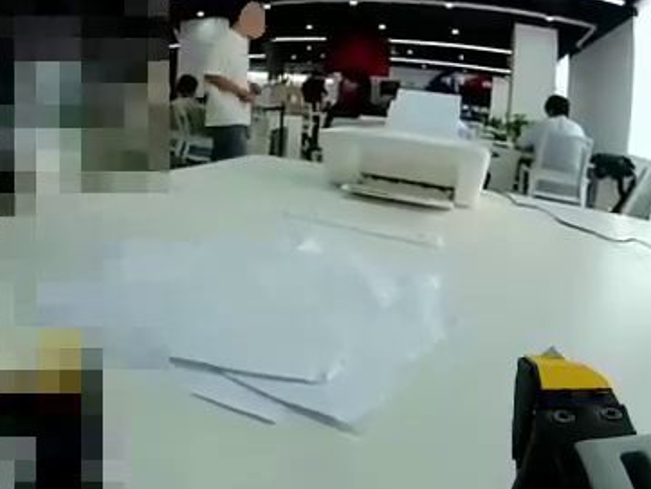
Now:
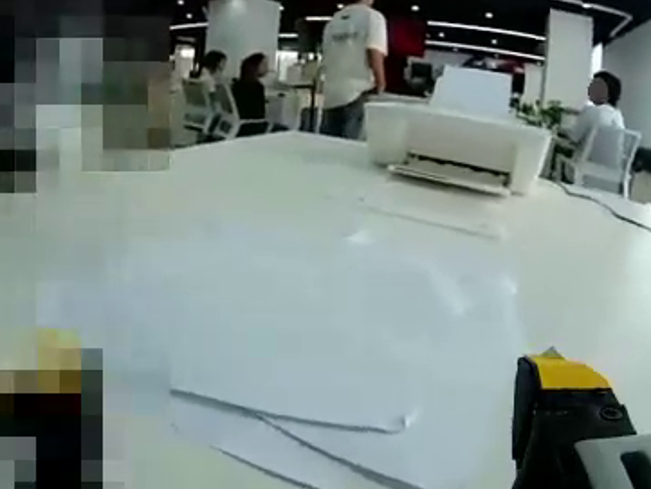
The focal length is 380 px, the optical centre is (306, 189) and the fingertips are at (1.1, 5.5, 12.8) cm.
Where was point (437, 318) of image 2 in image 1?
[369, 308]
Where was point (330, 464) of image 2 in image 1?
[270, 403]
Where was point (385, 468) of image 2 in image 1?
[310, 404]
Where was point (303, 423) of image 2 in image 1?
[250, 375]
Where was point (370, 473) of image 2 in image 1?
[299, 408]
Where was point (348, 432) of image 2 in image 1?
[283, 382]
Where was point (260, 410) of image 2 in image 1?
[219, 366]
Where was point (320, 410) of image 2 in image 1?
[263, 366]
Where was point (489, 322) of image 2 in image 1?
[412, 310]
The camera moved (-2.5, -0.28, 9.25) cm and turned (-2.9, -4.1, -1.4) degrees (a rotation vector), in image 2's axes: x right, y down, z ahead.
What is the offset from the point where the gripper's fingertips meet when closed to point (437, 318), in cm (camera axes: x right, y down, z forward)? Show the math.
In image 1: (369, 308)
Lens distortion: too large to triangulate
Depth ≈ 30.1 cm
Right of the camera ≈ 11.3 cm
Down from the camera ≈ 11.2 cm
From the fingertips = (right, down, depth) − fingertips = (11.3, 11.2, 30.1) − (1.1, 5.5, 12.8) = (10.2, 5.7, 17.3) cm
Between the fingers? no
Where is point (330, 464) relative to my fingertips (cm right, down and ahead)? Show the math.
In image 1: (270, 403)
Lens distortion: too large to triangulate
Depth ≈ 16.2 cm
Right of the camera ≈ 1.3 cm
Down from the camera ≈ 14.6 cm
From the fingertips = (right, down, depth) − fingertips = (1.3, 14.6, 16.2) − (1.1, 5.5, 12.8) = (0.2, 9.1, 3.4) cm
Between the fingers? no
